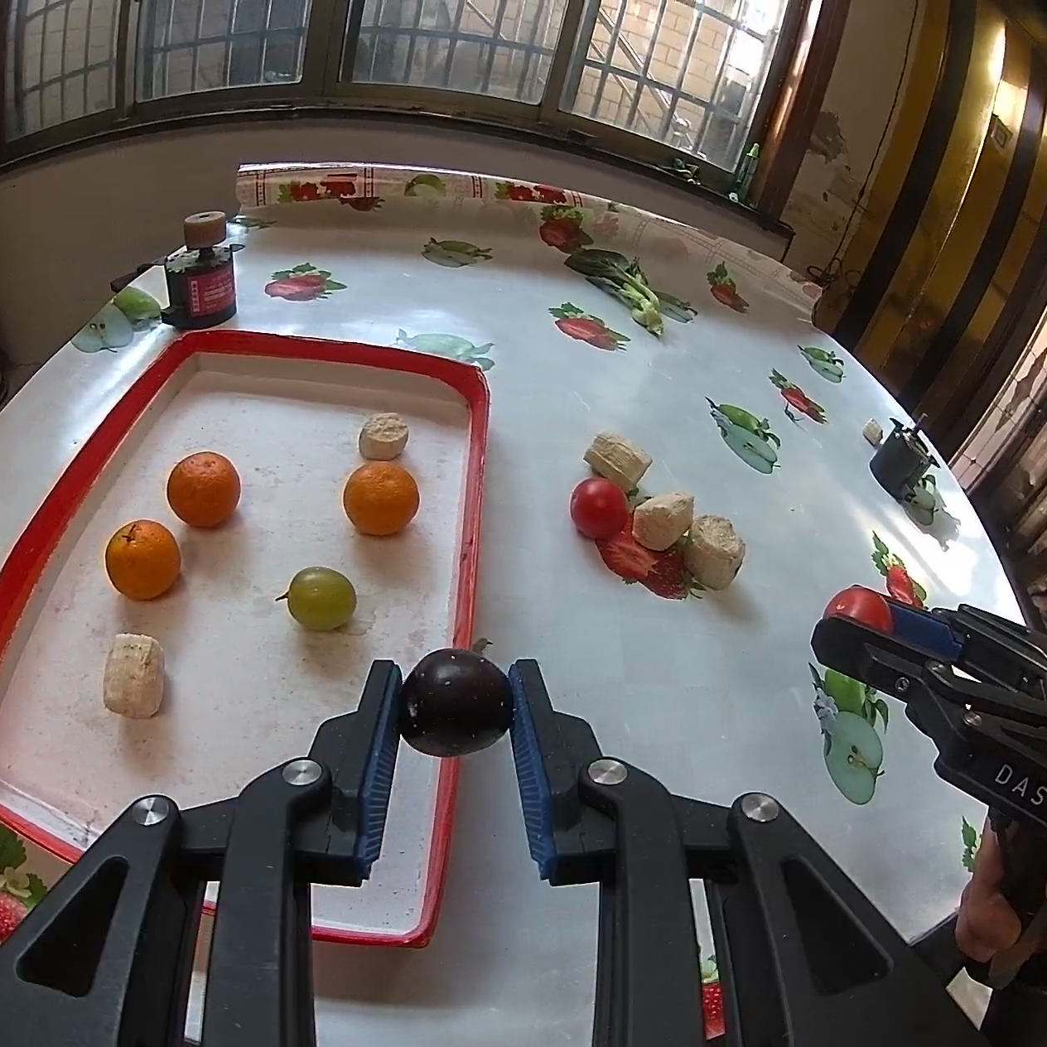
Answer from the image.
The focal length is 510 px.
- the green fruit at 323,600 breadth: 0.027 meters.
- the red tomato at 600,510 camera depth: 0.252 meters.
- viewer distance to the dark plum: 0.107 meters.
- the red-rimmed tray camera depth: 0.197 meters.
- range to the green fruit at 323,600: 0.194 meters.
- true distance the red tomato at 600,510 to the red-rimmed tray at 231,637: 0.185 meters.
